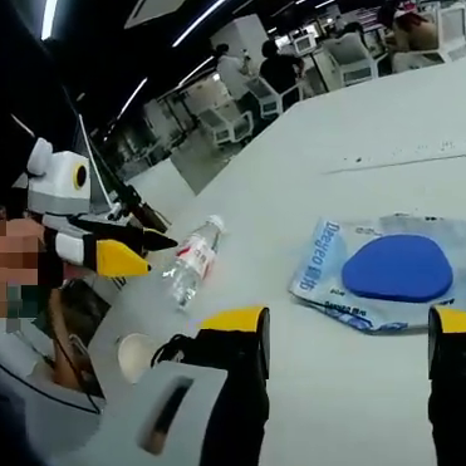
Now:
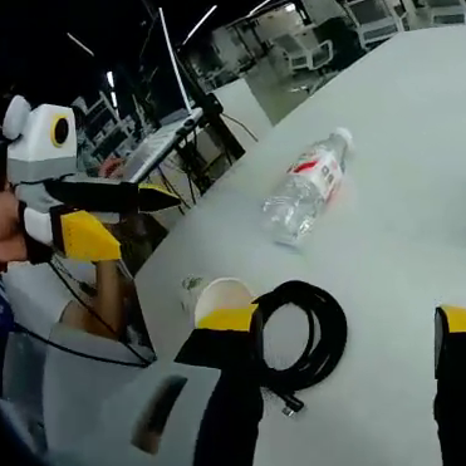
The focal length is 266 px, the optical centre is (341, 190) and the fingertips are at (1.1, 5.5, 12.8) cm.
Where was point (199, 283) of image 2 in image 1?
[121, 336]
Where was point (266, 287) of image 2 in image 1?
[165, 339]
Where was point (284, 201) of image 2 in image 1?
[171, 278]
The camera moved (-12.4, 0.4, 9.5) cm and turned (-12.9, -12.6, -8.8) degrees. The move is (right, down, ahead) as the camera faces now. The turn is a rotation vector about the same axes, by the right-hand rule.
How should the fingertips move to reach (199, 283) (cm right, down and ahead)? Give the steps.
Match in image 1: (121, 336)
Lens distortion: too large to triangulate
Depth by eye ≈ 22.6 cm
Right of the camera ≈ -14.2 cm
Down from the camera ≈ 9.2 cm
Offset = (right, down, depth) − fingertips = (-14.2, 9.2, 22.6) − (1.1, 5.5, 12.8) = (-15.3, 3.7, 9.8) cm
Between the fingers? no
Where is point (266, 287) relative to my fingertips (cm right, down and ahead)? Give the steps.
Match in image 1: (165, 339)
Lens distortion: too large to triangulate
Depth by eye ≈ 27.1 cm
Right of the camera ≈ -8.2 cm
Down from the camera ≈ 10.6 cm
Offset = (right, down, depth) − fingertips = (-8.2, 10.6, 27.1) − (1.1, 5.5, 12.8) = (-9.3, 5.1, 14.3) cm
Between the fingers? no
